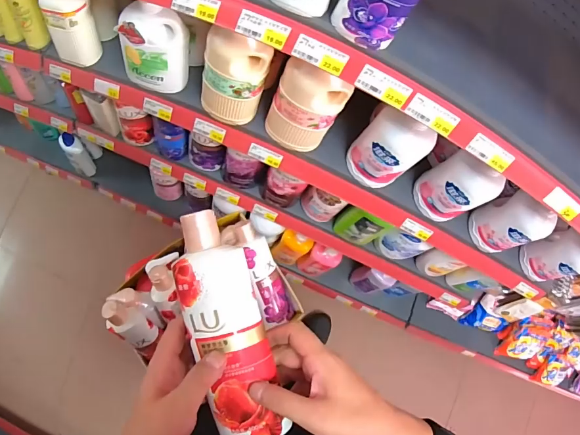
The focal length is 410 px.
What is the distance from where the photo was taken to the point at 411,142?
586 mm

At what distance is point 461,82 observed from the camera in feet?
1.618

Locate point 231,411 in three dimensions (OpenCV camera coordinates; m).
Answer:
(-0.056, 0.167, 0.323)

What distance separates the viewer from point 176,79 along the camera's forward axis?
64.2 cm

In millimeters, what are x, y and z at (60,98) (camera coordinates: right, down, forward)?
(-581, -319, 872)

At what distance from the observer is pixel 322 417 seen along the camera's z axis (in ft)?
0.993

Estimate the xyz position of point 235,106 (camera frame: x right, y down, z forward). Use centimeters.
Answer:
(-9.5, -19.0, 67.0)

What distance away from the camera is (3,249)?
1.257m

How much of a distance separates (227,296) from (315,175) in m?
0.501

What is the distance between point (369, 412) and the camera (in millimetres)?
306

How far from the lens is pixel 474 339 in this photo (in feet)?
4.568

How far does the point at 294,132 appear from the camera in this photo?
703 millimetres

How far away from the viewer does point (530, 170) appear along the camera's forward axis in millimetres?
447
